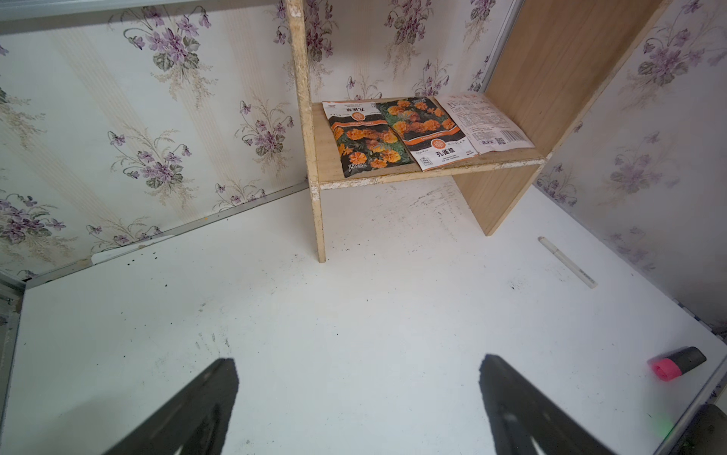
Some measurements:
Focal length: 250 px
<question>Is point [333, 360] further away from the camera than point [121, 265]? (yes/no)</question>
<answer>No</answer>
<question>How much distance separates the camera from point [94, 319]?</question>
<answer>44.1 cm</answer>
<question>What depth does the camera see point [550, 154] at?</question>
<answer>41.9 cm</answer>
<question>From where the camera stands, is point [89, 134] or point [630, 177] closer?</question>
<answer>Point [89, 134]</answer>
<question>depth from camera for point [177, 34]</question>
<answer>37.6 cm</answer>
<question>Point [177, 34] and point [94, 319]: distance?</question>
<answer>46.4 cm</answer>
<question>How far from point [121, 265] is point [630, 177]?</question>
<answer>111.3 cm</answer>
